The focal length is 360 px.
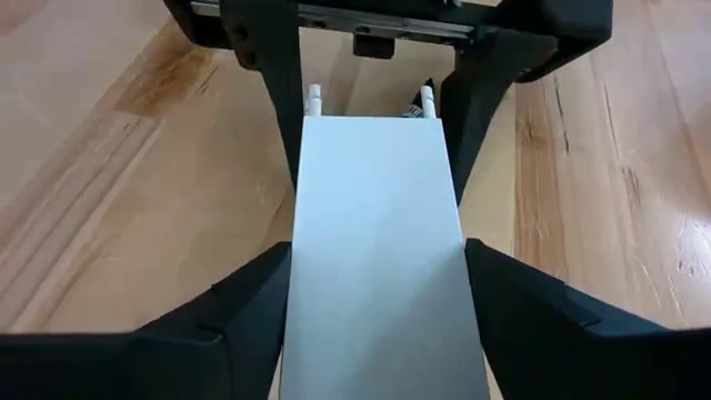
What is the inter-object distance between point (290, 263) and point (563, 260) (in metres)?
0.11

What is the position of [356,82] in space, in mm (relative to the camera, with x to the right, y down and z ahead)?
(1, -62, 188)

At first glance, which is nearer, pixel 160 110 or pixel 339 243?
pixel 339 243

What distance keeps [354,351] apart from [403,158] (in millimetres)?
58

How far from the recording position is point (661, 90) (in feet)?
0.60

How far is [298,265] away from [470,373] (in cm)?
4.8

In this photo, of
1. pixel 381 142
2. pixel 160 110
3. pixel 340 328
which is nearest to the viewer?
pixel 340 328

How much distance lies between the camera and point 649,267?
0.463 ft

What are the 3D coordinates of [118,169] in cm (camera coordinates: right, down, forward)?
(-11.0, -1.5, 16.7)

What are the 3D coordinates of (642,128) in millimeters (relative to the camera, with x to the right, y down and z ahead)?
(139, -35, 172)

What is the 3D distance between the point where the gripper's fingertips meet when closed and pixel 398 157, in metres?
0.03

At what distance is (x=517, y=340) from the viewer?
0.262ft

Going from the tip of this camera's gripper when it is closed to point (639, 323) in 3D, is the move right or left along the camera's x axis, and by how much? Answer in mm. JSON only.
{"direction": "right", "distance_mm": 39}

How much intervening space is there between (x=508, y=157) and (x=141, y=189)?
16.8cm

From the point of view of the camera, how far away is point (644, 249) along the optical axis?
0.474ft

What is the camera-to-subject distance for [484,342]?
9.3 cm

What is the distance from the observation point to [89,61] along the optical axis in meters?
0.20

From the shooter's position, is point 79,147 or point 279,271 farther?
point 79,147

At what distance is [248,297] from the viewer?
7.2 centimetres

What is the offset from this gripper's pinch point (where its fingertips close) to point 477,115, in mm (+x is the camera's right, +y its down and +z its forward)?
(38, -53, 33)

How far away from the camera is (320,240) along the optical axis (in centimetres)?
9.6

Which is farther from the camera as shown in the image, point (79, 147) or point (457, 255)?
point (79, 147)

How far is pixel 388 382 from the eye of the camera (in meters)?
0.08

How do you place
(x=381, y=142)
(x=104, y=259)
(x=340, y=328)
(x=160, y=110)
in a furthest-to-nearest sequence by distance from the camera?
(x=160, y=110), (x=104, y=259), (x=381, y=142), (x=340, y=328)

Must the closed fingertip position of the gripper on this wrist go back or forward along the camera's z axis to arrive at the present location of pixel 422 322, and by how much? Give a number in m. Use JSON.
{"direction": "back", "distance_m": 0.023}

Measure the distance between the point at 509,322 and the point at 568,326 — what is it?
20 millimetres

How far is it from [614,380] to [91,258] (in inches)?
6.91
